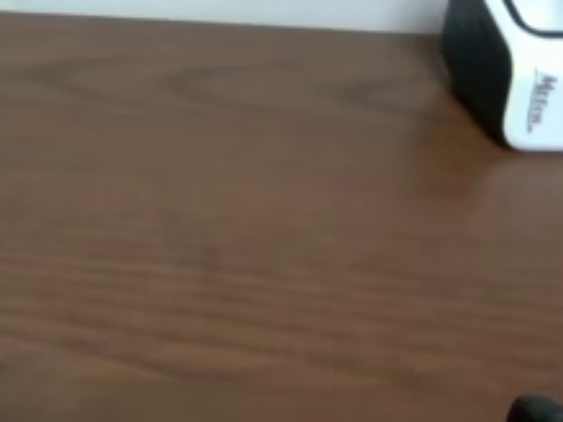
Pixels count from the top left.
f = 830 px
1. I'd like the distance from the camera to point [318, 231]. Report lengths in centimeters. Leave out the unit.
41.6
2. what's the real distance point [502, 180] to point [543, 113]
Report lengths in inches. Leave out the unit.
1.7
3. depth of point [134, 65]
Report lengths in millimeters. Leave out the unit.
520
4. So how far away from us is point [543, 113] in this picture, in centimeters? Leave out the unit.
49.5
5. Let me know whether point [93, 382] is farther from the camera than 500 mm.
No.
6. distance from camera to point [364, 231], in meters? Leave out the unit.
0.423
